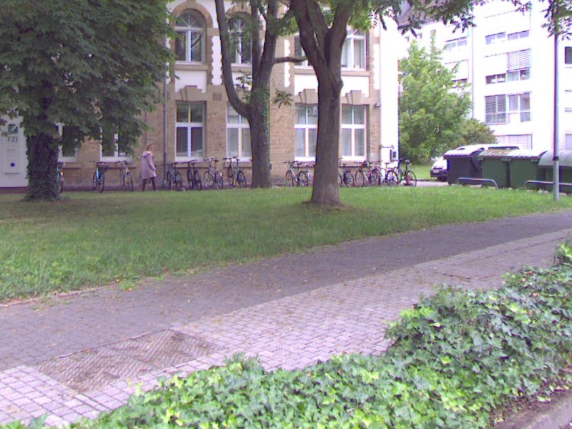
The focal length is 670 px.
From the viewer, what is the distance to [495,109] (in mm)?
55917

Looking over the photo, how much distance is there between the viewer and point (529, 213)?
14.8 m

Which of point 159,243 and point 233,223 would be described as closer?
point 159,243

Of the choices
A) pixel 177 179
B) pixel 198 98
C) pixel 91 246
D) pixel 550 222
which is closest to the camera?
pixel 91 246

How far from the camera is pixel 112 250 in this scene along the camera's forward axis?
8.13m

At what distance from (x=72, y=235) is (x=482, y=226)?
6.69m

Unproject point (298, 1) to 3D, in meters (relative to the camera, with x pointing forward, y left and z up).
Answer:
(10.69, -0.20, 3.27)

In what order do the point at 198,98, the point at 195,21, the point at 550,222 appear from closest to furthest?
the point at 550,222 → the point at 198,98 → the point at 195,21

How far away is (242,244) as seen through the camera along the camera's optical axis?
8933mm

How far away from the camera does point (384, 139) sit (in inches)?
1134

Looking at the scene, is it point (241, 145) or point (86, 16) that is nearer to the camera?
point (86, 16)

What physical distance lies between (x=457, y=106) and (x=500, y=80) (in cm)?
1356

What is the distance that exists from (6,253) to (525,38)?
170 ft

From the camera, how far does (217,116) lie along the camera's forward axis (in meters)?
25.8

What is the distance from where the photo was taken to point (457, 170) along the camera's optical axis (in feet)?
83.2

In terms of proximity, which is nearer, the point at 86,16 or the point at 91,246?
the point at 91,246

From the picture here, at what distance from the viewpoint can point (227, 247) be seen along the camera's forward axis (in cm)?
875

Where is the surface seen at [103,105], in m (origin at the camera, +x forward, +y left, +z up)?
(11.67, 3.28, 1.86)

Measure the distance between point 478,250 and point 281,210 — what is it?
4272mm

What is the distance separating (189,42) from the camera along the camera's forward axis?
2536 centimetres

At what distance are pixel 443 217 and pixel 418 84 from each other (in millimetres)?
32222

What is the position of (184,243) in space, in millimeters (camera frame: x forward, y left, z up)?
(8652, 1311, -365)

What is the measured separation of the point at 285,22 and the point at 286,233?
3.24 metres
